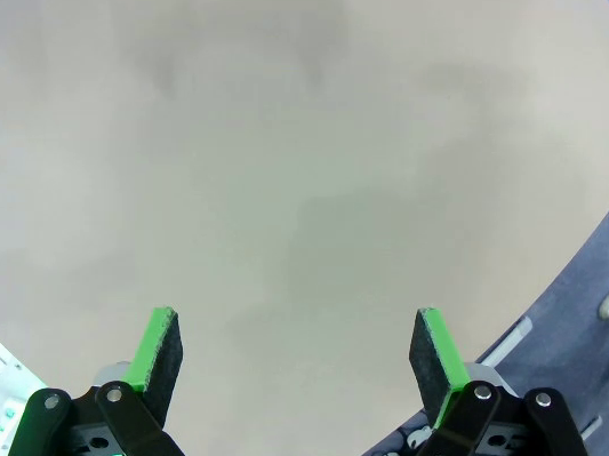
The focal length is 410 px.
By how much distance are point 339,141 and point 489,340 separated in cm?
22.0

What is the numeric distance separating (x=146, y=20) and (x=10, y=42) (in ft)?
0.364

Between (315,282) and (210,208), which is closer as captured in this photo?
(210,208)

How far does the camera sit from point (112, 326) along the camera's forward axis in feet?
0.951

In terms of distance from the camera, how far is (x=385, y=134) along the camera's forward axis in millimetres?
280

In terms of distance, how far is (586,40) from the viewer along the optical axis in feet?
0.913

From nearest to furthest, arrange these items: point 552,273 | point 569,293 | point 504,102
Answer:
1. point 504,102
2. point 552,273
3. point 569,293

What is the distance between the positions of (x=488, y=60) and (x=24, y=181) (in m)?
0.358

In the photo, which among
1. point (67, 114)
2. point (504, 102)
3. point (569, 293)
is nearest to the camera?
point (67, 114)

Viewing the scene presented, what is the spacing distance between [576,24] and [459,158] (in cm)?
17.4

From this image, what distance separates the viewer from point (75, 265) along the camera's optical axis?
27.5 cm

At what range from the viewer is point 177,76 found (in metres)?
0.253

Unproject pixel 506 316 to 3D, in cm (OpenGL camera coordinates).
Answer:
(17.9, -7.9, -33.2)

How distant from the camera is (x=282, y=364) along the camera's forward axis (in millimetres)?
315

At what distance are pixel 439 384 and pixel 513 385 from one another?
1.676 metres

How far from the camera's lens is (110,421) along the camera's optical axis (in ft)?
0.252

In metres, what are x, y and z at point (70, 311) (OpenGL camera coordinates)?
(-0.182, -0.066, -0.283)

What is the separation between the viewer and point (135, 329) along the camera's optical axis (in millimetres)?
292

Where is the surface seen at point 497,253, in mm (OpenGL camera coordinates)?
(159, -21, -315)

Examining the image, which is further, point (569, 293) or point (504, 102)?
point (569, 293)

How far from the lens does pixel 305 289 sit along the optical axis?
301mm

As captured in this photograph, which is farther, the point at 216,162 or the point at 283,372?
the point at 283,372

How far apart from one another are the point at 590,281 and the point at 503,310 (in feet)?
4.668
